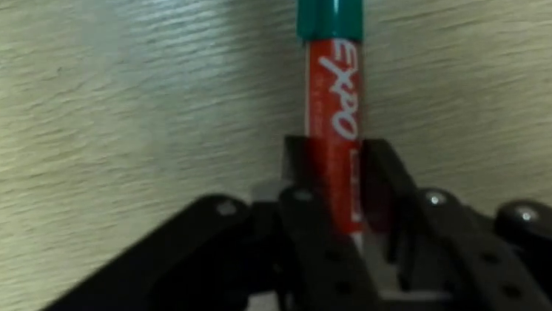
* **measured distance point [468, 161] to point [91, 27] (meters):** 0.15
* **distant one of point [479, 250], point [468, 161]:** point [468, 161]
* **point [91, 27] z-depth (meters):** 0.21
